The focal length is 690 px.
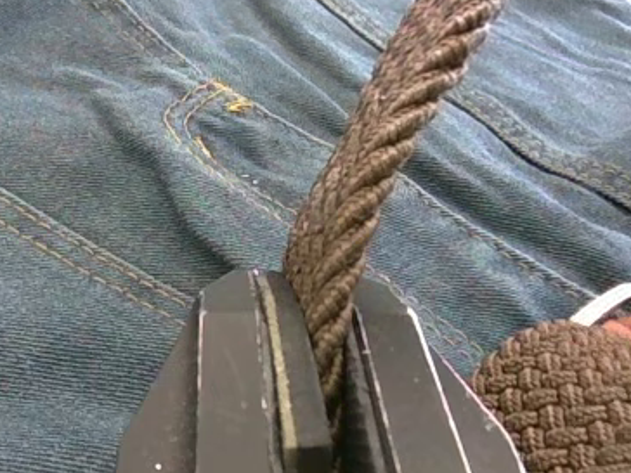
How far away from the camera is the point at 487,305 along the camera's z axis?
0.557 feet

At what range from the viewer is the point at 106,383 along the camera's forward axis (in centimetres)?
13.4

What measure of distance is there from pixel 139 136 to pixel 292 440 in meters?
0.142

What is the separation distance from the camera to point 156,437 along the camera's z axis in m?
0.059

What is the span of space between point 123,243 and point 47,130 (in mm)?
48

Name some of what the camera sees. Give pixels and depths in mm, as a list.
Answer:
- braided belt [408, 97]: 71 mm

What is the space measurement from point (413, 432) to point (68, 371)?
0.312 ft

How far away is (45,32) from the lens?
22.9 cm

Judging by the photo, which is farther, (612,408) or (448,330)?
(448,330)

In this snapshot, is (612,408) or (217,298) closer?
(217,298)

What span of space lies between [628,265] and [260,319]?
5.76 inches

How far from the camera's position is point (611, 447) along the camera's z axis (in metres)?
0.100

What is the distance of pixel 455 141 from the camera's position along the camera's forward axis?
217 mm

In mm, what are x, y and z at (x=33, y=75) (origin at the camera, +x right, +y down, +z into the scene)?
(-90, -52, 212)

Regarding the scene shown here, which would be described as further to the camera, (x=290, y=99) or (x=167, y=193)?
(x=290, y=99)

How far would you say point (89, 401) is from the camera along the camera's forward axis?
131mm

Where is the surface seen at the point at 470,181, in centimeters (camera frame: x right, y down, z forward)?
(4.3, -1.6, 20.2)

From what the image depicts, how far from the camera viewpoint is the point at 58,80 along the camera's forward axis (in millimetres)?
210
